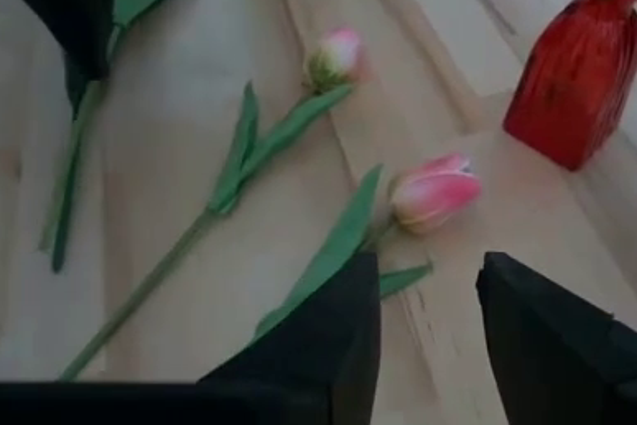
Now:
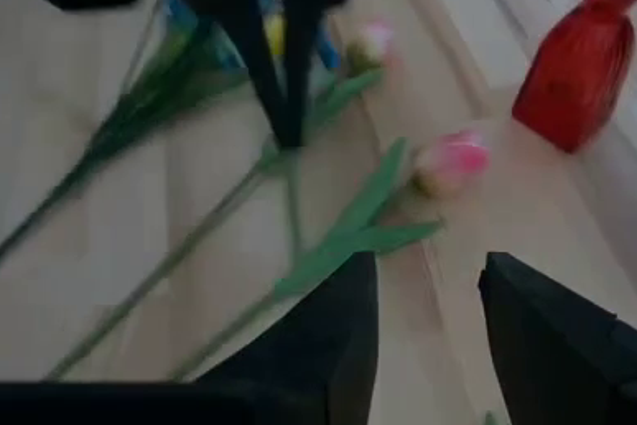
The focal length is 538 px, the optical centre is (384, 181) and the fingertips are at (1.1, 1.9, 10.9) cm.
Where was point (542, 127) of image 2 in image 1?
[540, 142]
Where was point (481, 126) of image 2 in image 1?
[469, 143]
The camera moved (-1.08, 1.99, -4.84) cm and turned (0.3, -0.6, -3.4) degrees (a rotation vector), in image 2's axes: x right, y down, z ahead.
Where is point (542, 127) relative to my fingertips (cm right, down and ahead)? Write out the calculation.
Same point in image 1: (540, 142)
Lens distortion: small
Corrected for the turn = (540, 142) rotated by (-0.3, 0.6, 3.4) degrees = (548, 154)
Shift in y = 154 - 127 = 27 px
Pixels from centre = 154 - 181 = -27 px
Depth = (focal length * move down - pixels from centre * move ahead) / shift = (538 * 1.99 - (-27) * (-4.84)) / 27 = (1070.62 - 130.68) / 27 = 939.94 / 27 = 34.8 cm
Right of the camera = (x - centre x) * depth / focal length = (542 - 384) * 34.8 / 538 = 10.2 cm
Down from the camera = (y - centre y) * depth / focal length = (127 - 181) * 34.8 / 538 = -3.5 cm
From the fingertips = (right, down, depth) - fingertips = (10.2, -3.5, 34.8) - (1.1, 1.9, 10.9) = (9.1, -5.4, 23.9) cm
Is that point where the fingertips would close? no
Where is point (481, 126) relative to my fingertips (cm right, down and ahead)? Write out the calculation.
Same point in image 1: (469, 143)
Lens distortion: small
Corrected for the turn = (469, 143) rotated by (-0.3, 0.6, 3.4) degrees = (477, 151)
Shift in y = 151 - 126 = 25 px
Pixels from centre = 151 - 181 = -30 px
Depth = (focal length * move down - pixels from centre * move ahead) / shift = (538 * 1.99 - (-30) * (-4.84)) / 25 = (1070.62 - 145.2) / 25 = 925.42 / 25 = 37.0 cm
Right of the camera = (x - centre x) * depth / focal length = (481 - 384) * 37.0 / 538 = 6.7 cm
Down from the camera = (y - centre y) * depth / focal length = (126 - 181) * 37.0 / 538 = -3.8 cm
From the fingertips = (right, down, depth) - fingertips = (6.7, -3.8, 37.0) - (1.1, 1.9, 10.9) = (5.6, -5.7, 26.1) cm
Is that point where the fingertips would close? no
